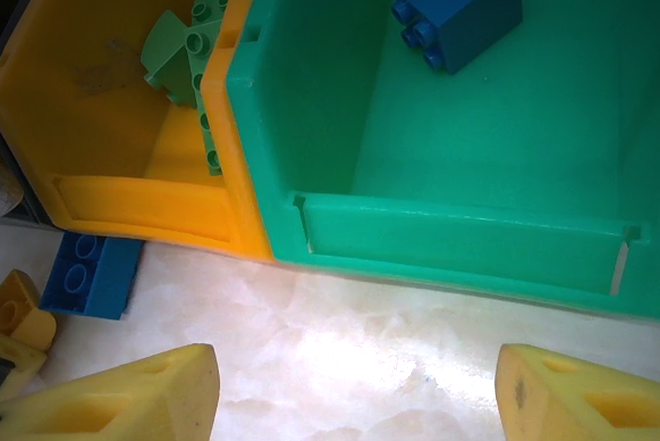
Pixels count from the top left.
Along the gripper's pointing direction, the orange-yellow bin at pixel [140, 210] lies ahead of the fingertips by 3.6 inches.
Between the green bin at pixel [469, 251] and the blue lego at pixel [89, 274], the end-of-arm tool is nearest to the green bin.
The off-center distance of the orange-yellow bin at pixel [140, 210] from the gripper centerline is 3.4 inches to the left.
